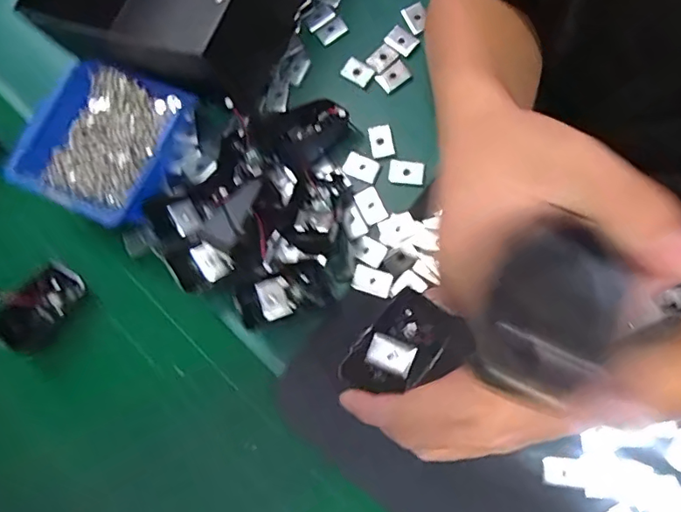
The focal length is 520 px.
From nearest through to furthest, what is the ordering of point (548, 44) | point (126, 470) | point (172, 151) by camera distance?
point (548, 44)
point (172, 151)
point (126, 470)

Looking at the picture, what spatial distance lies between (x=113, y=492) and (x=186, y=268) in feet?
1.560

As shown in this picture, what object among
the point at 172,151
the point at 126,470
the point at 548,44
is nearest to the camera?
the point at 548,44

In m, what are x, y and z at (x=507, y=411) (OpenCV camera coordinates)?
(0.089, 0.082, 0.272)

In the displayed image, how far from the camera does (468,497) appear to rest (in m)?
0.423

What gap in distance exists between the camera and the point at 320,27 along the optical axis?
479 millimetres

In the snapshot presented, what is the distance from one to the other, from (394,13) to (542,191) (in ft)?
1.186

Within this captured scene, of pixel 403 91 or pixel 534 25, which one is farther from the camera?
pixel 403 91

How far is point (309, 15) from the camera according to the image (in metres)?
0.480

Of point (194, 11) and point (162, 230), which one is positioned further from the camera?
point (194, 11)

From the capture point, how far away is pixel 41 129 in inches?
17.45

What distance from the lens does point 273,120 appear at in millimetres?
471

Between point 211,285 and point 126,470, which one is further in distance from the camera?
point 126,470

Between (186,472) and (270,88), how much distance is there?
563mm

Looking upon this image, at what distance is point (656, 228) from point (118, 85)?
440mm

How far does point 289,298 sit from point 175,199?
0.127m

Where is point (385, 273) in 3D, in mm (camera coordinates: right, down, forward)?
(38, 13, 422)

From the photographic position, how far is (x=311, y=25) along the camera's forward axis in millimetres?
481

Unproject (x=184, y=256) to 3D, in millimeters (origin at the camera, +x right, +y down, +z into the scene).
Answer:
(-121, -2, 433)

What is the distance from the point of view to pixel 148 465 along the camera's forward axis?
779mm

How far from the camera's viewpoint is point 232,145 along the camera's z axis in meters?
0.456

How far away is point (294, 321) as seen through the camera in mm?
435

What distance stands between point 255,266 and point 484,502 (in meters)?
0.262
